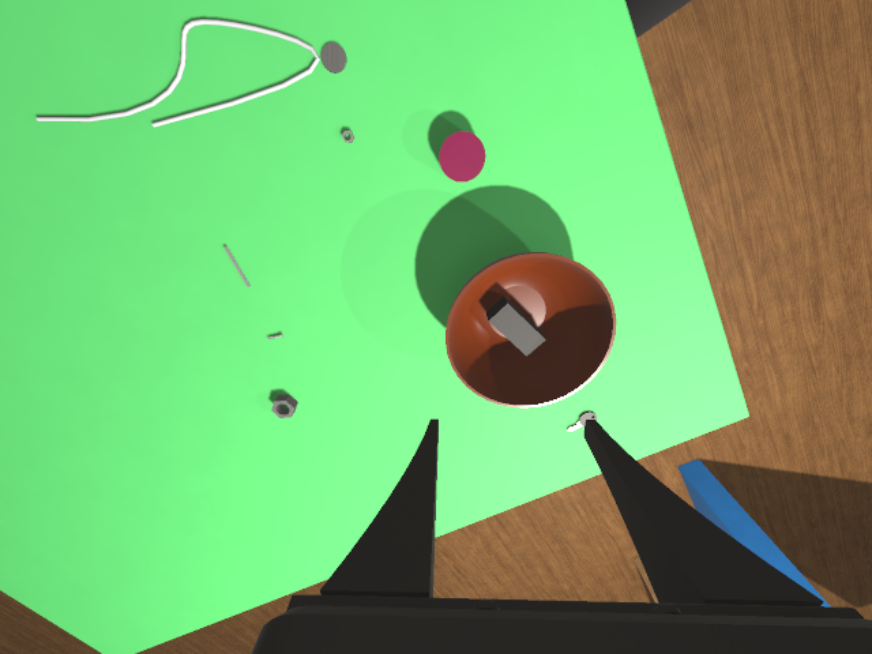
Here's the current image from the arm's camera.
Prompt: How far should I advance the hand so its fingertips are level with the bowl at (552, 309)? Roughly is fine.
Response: approximately 27 cm

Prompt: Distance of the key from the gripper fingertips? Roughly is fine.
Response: approximately 37 cm

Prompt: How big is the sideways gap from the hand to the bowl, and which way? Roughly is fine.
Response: 9 cm right

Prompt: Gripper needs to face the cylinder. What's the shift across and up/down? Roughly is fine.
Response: 1 cm left, 10 cm up

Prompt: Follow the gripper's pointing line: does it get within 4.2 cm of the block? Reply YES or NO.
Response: NO

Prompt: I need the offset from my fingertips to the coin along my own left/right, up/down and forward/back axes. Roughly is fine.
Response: 13 cm left, 18 cm up, 27 cm forward

